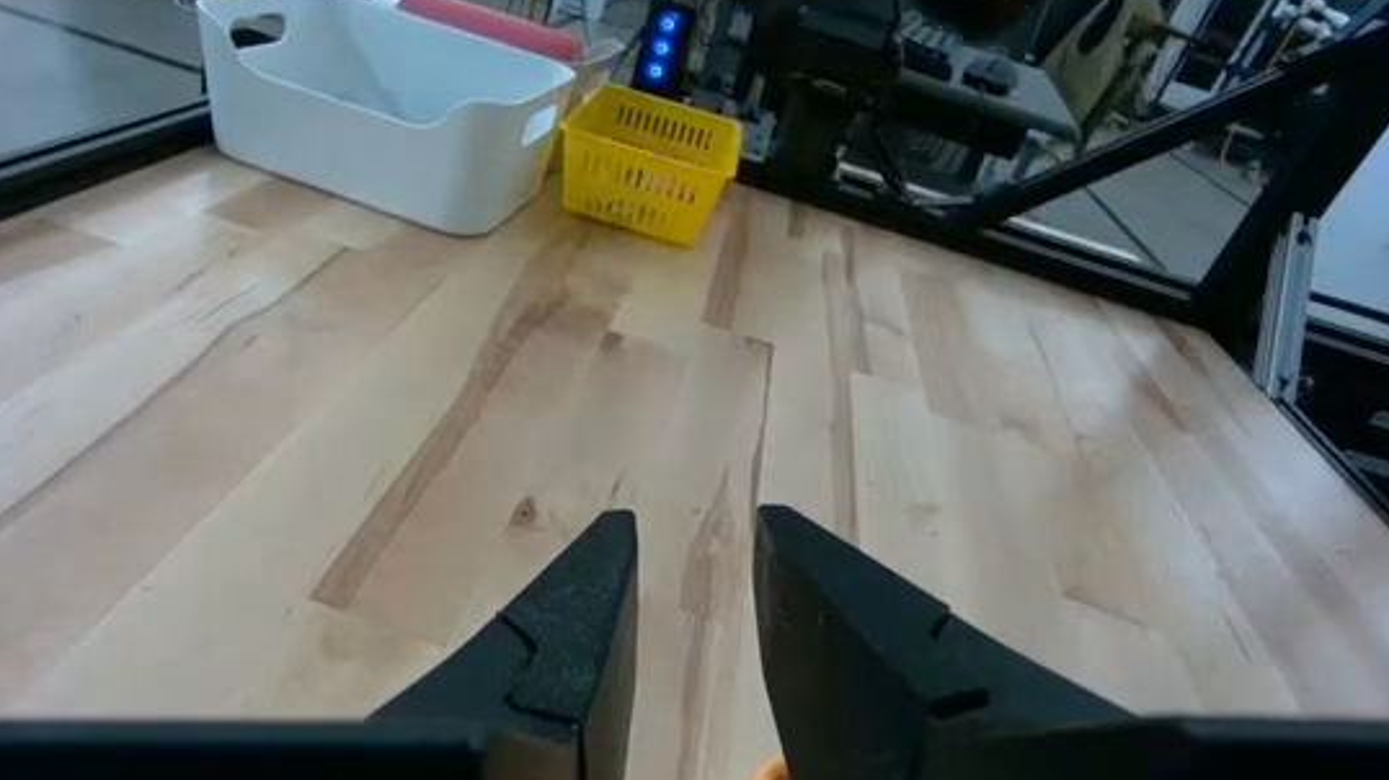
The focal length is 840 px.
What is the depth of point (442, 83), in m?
0.569
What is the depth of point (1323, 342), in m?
0.660
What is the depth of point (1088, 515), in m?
0.401
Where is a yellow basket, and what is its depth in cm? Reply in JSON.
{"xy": [659, 164], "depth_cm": 51.7}
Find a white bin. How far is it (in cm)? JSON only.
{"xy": [339, 107], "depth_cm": 45.4}
